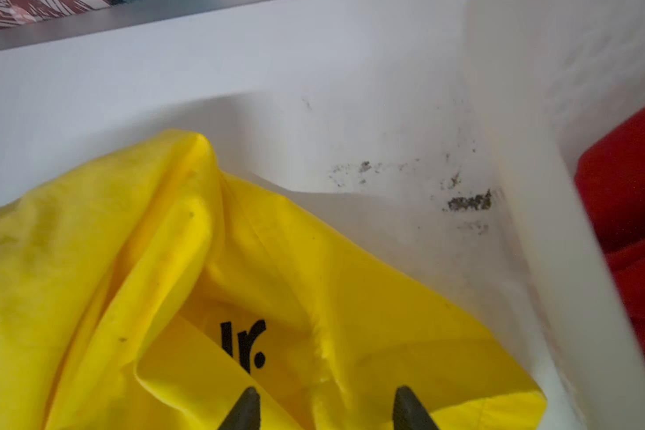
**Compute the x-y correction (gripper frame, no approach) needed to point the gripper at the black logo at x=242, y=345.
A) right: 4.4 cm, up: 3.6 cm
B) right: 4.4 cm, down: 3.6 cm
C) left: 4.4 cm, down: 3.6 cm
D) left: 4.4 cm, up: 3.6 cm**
C

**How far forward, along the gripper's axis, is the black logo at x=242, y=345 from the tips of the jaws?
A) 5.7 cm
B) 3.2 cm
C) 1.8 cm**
A

